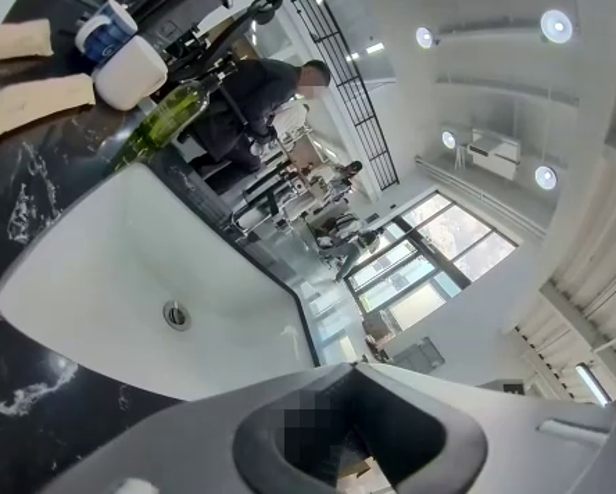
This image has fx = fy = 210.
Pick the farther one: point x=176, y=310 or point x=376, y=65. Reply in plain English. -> My answer is point x=376, y=65.
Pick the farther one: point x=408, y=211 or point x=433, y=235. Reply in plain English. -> My answer is point x=408, y=211.
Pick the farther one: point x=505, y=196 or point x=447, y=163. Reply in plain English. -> My answer is point x=447, y=163.
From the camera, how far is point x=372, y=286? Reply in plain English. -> That's 4.96 m.
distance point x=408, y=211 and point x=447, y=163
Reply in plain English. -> Estimated: 1.98 m.
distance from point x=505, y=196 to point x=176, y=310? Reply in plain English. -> Around 5.76 m, point to point.
